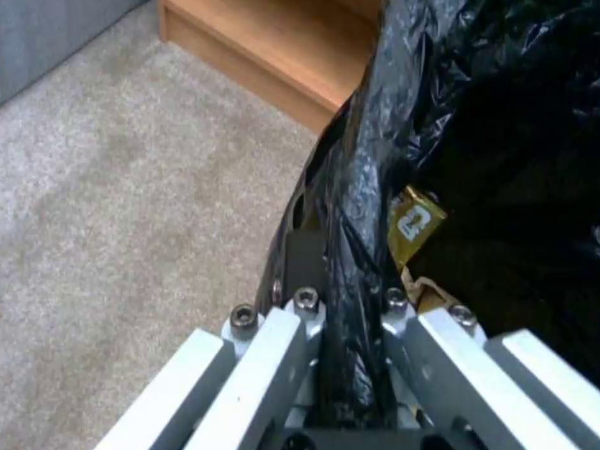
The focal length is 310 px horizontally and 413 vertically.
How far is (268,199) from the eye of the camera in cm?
48.7

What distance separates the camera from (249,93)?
23.30 inches

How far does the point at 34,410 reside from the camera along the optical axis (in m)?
0.298

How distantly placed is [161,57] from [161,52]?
0.011 metres

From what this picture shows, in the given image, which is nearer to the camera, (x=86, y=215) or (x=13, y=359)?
(x=13, y=359)

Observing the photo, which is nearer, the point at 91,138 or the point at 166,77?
the point at 91,138

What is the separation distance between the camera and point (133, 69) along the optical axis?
544 mm

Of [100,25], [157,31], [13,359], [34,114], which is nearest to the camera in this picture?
[13,359]

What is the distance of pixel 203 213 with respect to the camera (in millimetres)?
447

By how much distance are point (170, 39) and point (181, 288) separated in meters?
0.408

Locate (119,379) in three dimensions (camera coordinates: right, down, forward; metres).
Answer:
(-0.189, 0.122, 0.327)

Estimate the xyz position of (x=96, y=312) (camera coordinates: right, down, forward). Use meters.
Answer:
(-0.229, 0.074, 0.350)

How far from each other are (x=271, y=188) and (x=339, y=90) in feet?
0.604

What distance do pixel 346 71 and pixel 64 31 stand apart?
18.30 inches

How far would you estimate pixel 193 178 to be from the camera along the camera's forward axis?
0.470 meters

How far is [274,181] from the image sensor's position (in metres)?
0.507

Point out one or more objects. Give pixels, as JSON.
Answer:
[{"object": "crinkly black liner", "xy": [359, 187]}, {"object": "gold-brown snack wrapper", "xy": [413, 225]}]

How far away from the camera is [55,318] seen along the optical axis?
0.337 meters
